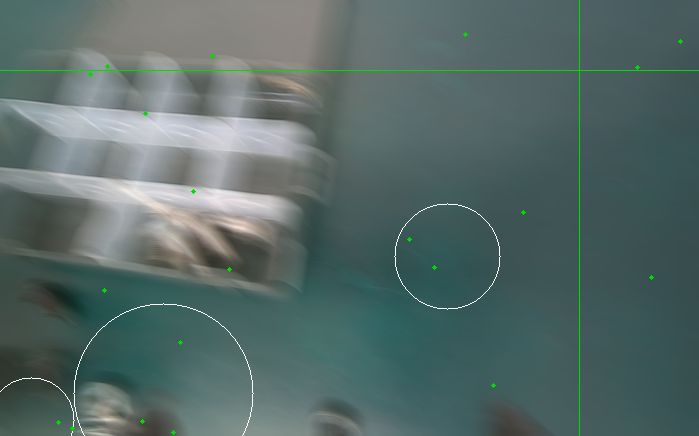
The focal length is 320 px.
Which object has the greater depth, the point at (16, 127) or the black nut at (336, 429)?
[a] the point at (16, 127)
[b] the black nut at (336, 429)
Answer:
[a]
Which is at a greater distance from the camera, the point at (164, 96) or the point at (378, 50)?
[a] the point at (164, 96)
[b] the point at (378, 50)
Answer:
[b]
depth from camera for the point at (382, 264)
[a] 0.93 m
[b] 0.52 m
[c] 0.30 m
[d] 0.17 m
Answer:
[c]
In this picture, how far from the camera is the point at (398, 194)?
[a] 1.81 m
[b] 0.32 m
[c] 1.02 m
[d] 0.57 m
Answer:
[b]
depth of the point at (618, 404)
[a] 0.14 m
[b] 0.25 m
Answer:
[b]
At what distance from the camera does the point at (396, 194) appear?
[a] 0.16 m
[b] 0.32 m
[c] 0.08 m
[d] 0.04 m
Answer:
[b]
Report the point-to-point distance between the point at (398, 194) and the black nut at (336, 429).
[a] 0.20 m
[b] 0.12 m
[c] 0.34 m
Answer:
[a]
